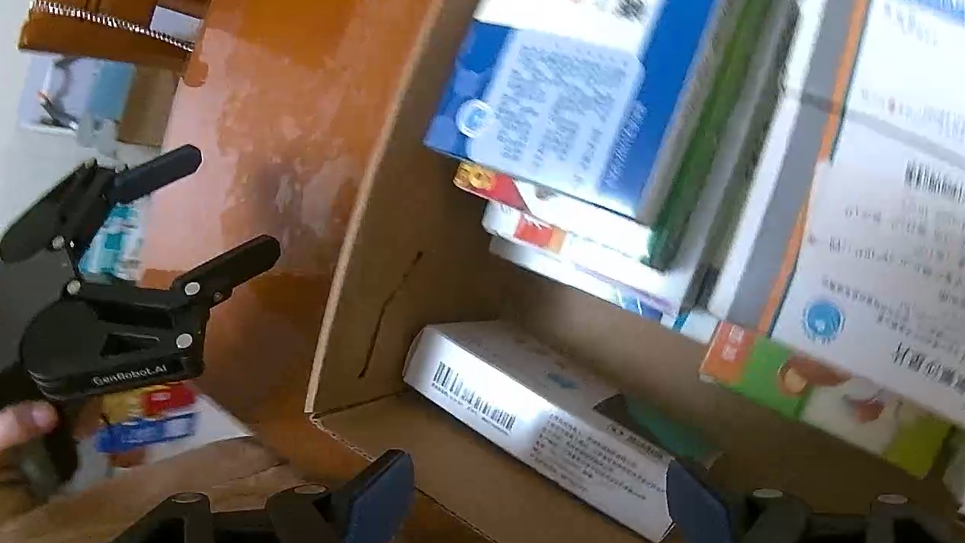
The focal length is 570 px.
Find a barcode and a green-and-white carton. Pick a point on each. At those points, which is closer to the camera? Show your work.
Barcode: pixel (473, 397), depth: about 19.4 cm
Green-and-white carton: pixel (827, 396), depth: about 15.2 cm
Comparison: 15.2 < 19.4
Closer: green-and-white carton
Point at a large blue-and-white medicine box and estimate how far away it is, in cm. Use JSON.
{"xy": [600, 36], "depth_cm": 12.5}
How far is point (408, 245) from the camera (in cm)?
17.8
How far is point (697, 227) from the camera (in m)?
0.151
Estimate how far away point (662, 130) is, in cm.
12.2
